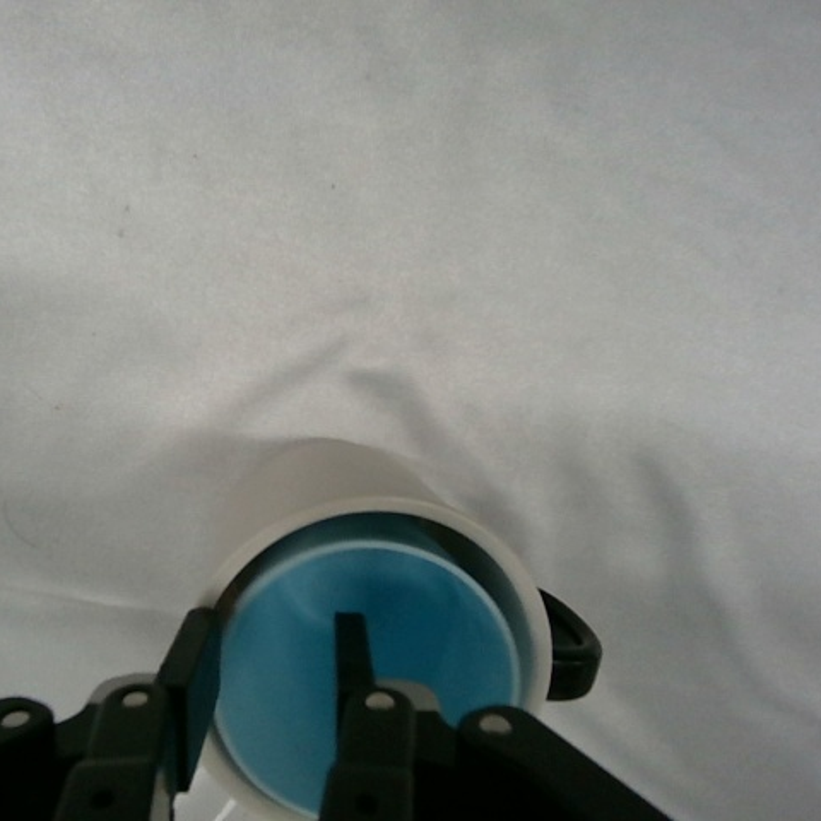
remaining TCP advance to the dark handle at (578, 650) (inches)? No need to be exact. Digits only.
2

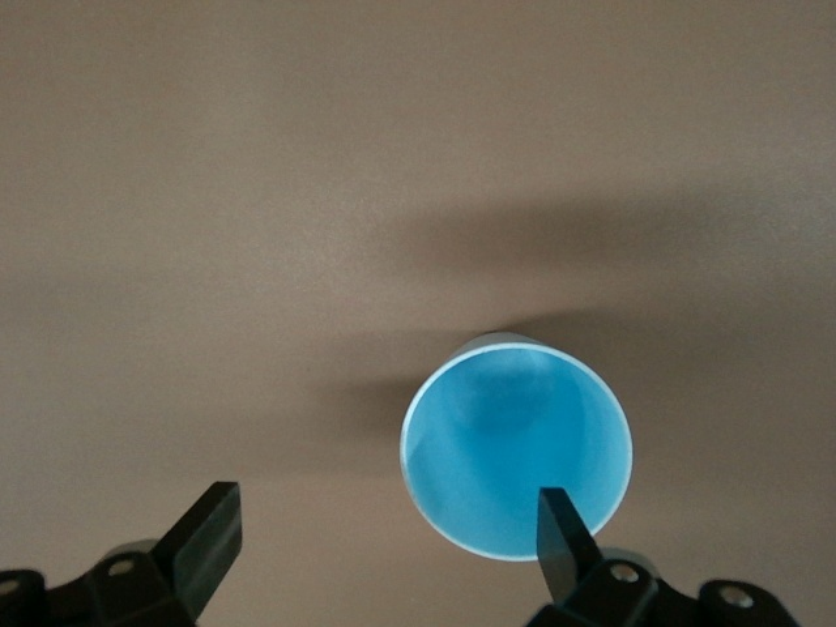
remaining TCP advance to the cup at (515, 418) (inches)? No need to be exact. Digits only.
3

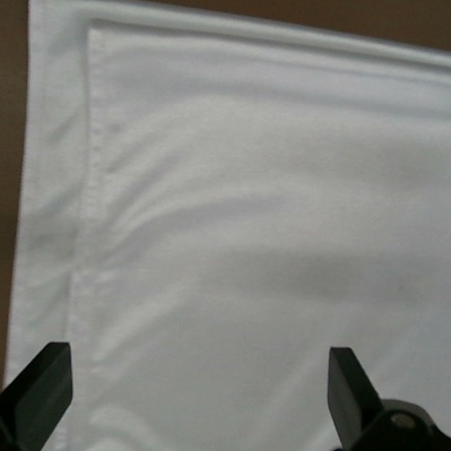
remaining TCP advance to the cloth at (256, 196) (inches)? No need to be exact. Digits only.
6

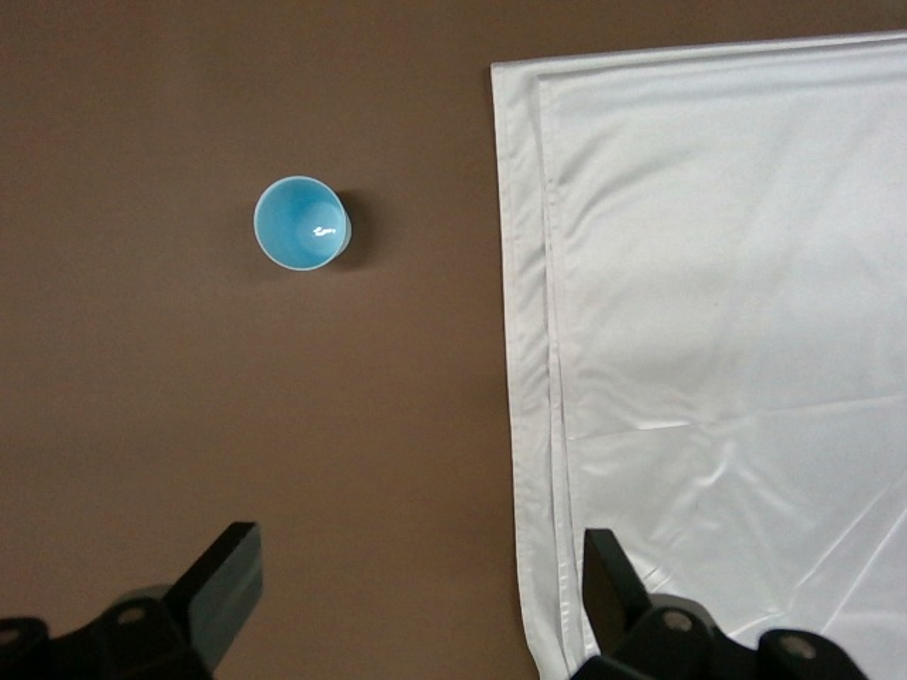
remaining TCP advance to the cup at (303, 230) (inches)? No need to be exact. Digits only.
15

